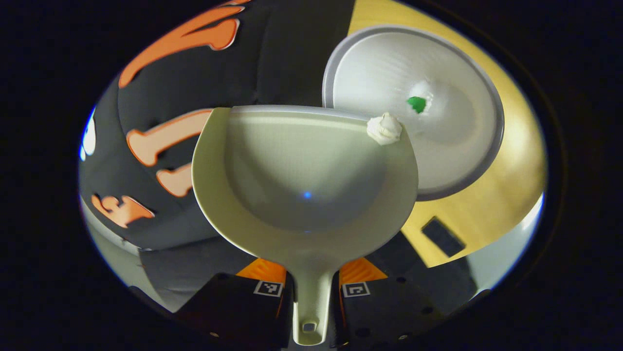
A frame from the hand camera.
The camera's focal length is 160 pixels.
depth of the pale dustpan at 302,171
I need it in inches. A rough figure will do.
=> 6 in
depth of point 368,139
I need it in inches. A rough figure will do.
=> 6 in
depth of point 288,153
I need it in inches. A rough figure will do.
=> 5 in
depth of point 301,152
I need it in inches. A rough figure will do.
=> 6 in
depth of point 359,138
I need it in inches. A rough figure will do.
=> 6 in
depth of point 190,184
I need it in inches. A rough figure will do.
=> 17 in
